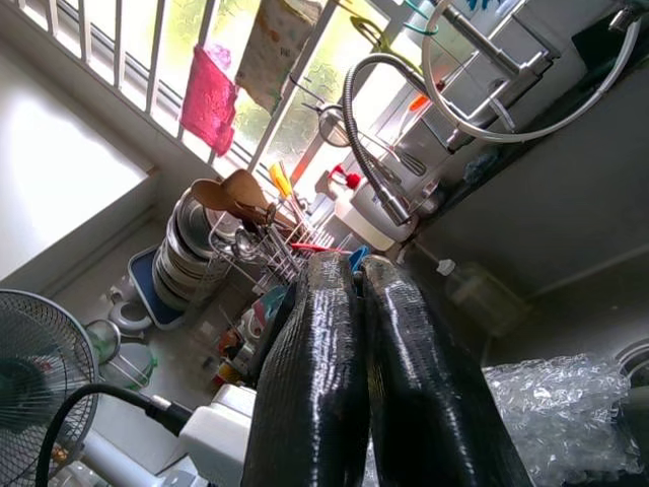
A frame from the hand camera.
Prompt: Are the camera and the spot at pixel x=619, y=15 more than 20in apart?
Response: no

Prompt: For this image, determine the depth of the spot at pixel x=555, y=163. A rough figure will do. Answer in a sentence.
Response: It's 21in away.

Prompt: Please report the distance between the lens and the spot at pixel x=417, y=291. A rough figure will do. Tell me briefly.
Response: 3in from the camera.

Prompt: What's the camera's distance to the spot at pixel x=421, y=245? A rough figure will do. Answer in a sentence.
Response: Its depth is about 29in.

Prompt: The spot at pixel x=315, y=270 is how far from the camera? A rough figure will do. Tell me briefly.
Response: Roughly 3in.

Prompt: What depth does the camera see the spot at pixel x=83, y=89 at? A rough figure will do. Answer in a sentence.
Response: The depth is 43in.

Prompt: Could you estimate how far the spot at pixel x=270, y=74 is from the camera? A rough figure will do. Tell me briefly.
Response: Around 31in.

